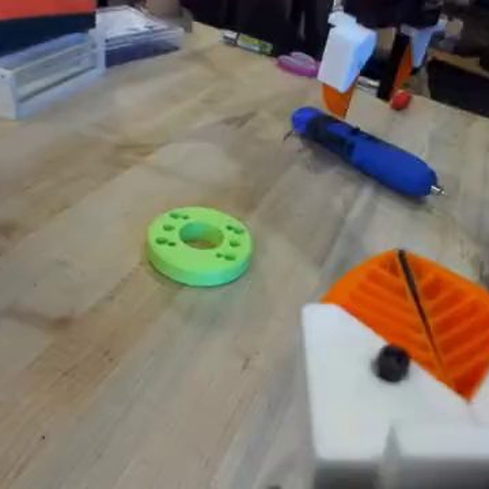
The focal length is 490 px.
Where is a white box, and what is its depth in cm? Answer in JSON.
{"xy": [14, 83], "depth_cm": 52.6}
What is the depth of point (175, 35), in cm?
80.8
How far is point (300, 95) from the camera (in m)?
0.78
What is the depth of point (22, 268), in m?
0.38
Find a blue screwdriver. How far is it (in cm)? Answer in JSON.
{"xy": [382, 160], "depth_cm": 57.5}
